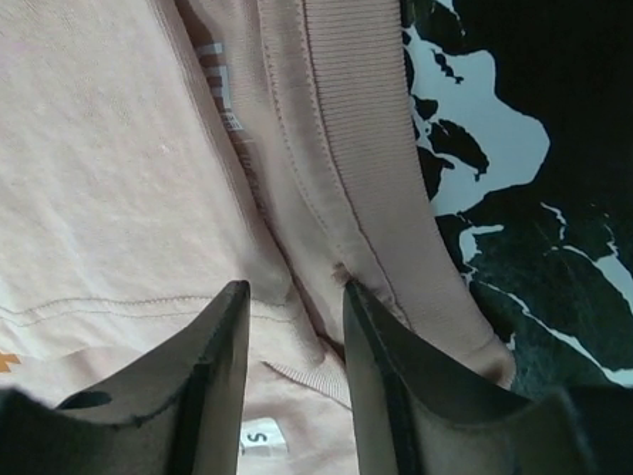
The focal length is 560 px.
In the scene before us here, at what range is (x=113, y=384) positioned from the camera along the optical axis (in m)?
0.082

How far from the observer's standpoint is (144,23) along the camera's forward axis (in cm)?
11.6

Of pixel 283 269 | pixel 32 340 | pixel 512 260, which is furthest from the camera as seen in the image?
pixel 32 340

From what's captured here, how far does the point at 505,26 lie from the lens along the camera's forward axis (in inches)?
3.90

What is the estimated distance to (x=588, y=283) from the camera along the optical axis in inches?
4.94

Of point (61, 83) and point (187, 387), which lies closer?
point (187, 387)

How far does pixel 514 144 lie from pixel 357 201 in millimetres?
36

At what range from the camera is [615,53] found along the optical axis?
96 mm

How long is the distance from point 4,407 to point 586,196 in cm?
11.0

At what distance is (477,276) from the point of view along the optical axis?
13.5 cm

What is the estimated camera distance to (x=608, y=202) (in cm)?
11.2

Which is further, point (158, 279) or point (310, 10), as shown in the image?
point (158, 279)

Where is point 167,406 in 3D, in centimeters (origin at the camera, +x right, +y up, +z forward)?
(-1.8, -2.1, 6.9)

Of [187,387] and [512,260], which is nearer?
[187,387]

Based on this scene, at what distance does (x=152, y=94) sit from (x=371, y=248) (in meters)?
0.063

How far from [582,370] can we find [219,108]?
11.0 centimetres

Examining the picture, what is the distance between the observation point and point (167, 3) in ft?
0.371

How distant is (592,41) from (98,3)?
99mm

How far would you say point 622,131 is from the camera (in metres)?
0.103

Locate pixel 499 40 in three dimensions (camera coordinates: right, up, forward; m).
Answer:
(0.033, 0.036, 0.101)

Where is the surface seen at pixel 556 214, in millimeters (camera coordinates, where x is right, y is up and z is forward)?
(50, 5, 118)

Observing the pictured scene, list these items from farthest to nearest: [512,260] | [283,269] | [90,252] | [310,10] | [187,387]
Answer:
[90,252]
[283,269]
[512,260]
[310,10]
[187,387]

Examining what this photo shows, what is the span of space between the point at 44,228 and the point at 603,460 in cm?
17.5
